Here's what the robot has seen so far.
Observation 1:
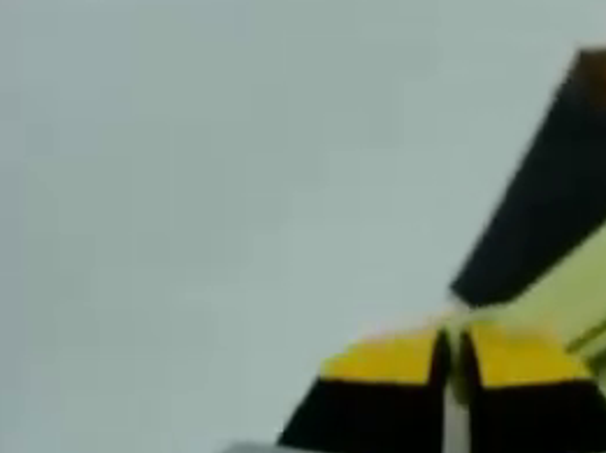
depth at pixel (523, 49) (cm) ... 20.6
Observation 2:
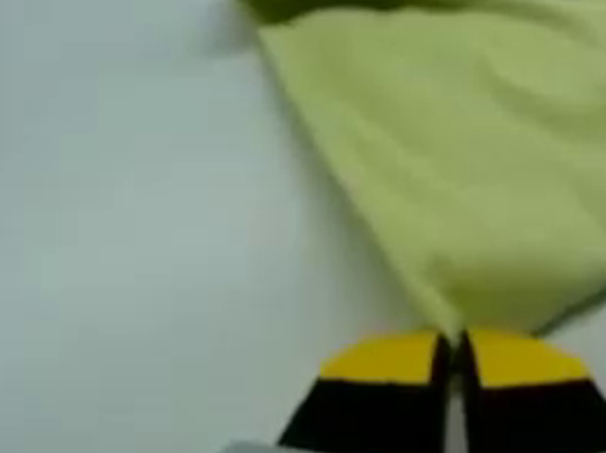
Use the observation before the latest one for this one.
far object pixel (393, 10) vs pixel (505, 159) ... pixel (393, 10)
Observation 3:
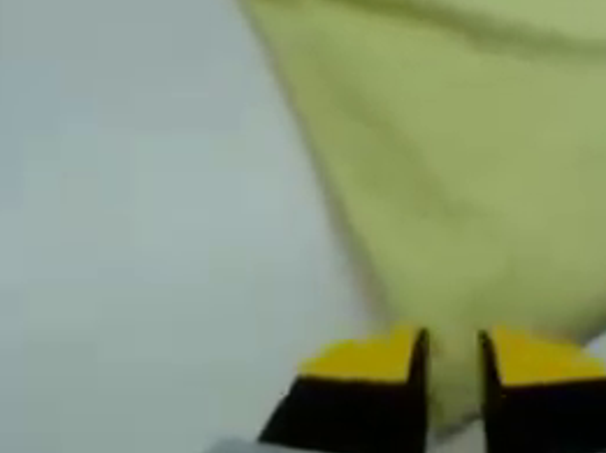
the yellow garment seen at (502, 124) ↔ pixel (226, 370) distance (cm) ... 13.2
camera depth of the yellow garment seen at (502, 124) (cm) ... 17.4
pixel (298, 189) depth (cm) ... 15.7
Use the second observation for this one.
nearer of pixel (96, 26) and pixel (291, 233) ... pixel (291, 233)
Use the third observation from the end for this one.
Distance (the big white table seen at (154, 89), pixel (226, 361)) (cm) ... 15.7
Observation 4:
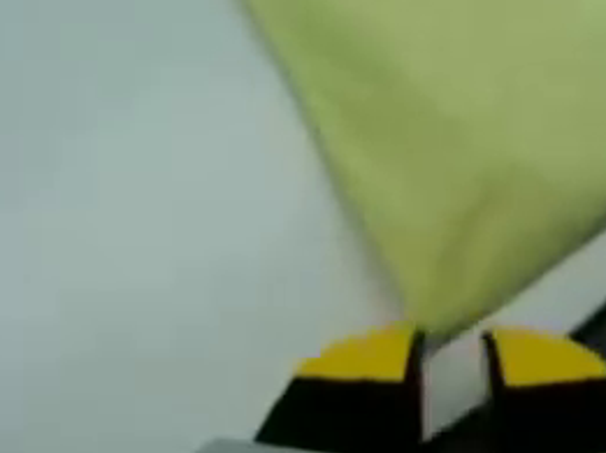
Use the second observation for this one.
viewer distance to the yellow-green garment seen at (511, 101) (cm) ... 16.6
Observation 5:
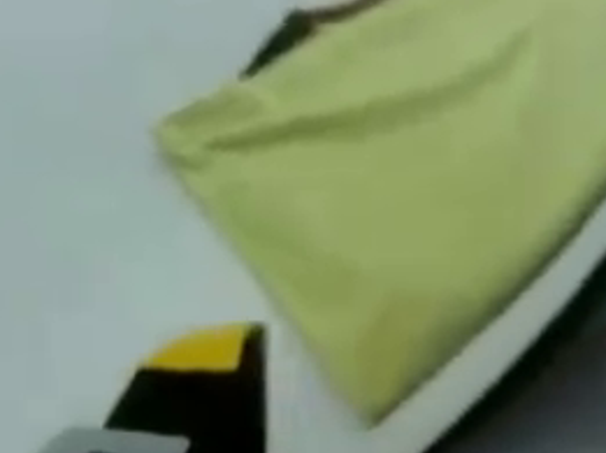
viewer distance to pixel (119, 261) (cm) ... 26.1
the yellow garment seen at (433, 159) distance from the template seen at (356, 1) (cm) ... 15.8
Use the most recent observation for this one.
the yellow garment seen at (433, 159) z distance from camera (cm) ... 26.1
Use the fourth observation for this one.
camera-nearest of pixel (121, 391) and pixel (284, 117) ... pixel (121, 391)
